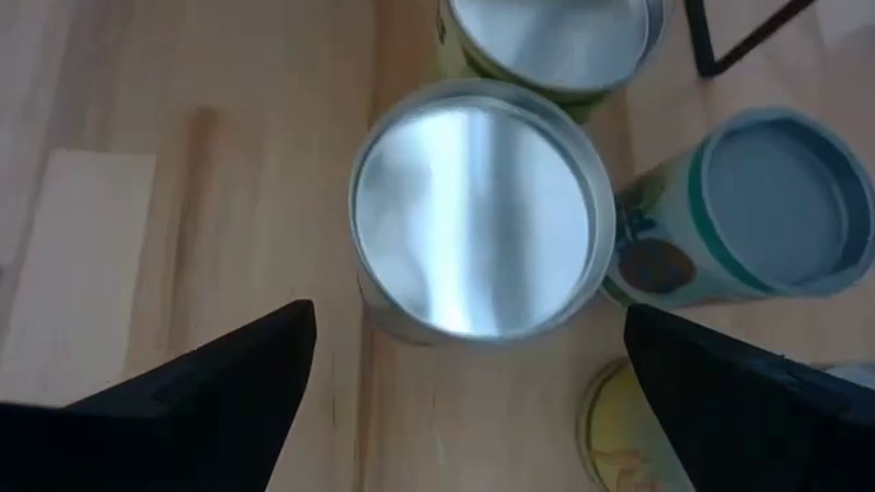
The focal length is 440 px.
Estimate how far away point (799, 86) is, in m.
0.26
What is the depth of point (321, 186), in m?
0.20
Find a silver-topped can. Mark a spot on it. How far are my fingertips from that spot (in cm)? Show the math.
Where the fingertips would meet: pixel (481, 327), depth ≈ 11.0 cm
Silver-topped can: pixel (561, 47), depth ≈ 12.4 cm
Forward = object depth - fingertip depth = 12.4 - 11.0 = 1.4 cm
Right of the fingertips ≈ 2.4 cm
Down from the fingertips ≈ -7.6 cm
Total distance = √(forward² + right² + down²) = √(1.4² + 2.4² + (-7.6)²) = 8.1 cm
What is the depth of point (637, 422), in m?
0.16
